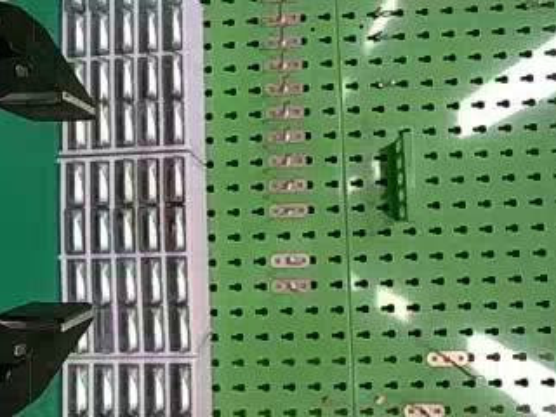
is the spot at pixel column 13, row 120 closer than 370 mm to the camera
Return a boolean.

False

is the spot at pixel column 530, row 228 closer than 400 mm to the camera
Return a boolean.

False

is the spot at pixel column 148, row 160 closer than 330 mm to the camera
Return a boolean.

False

is the spot at pixel column 516, row 152 closer than 300 mm to the camera
Return a boolean.

False

is the spot at pixel column 129, row 46 closer than 1000 mm to the camera
Return a boolean.

True

